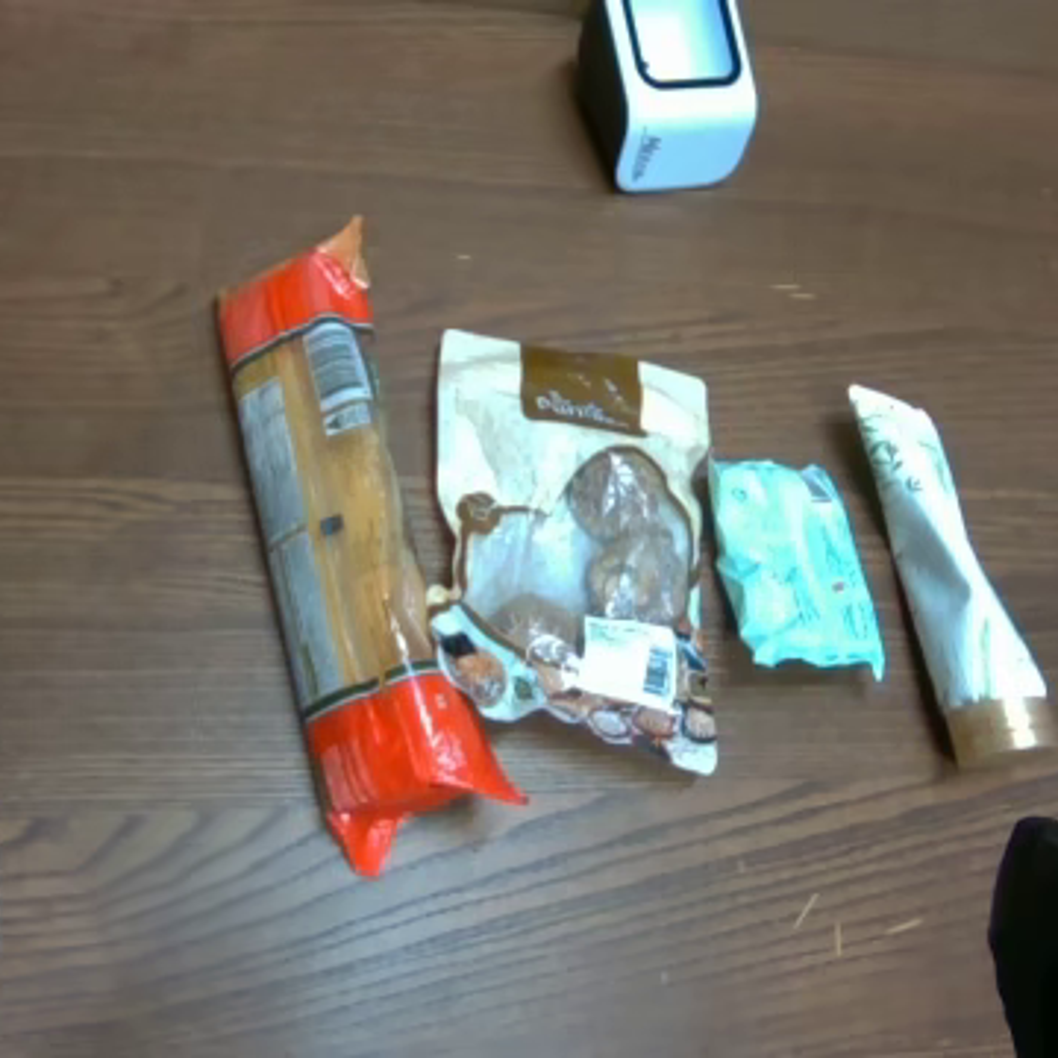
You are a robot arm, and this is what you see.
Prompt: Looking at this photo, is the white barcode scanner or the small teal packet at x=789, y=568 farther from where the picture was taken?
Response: The white barcode scanner

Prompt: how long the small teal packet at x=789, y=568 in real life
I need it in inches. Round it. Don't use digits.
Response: Four inches

